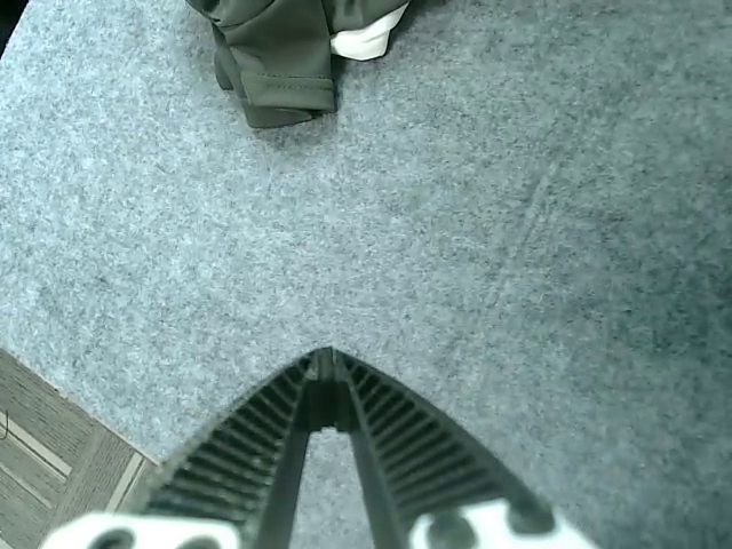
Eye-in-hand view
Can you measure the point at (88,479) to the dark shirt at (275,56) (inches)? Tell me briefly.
It comes to 44.0 inches.
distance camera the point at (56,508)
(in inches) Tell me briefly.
Close to 43.7 inches.
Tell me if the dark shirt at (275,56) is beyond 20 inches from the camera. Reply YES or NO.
NO
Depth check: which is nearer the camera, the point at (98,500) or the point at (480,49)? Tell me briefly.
The closer one is the point at (480,49).
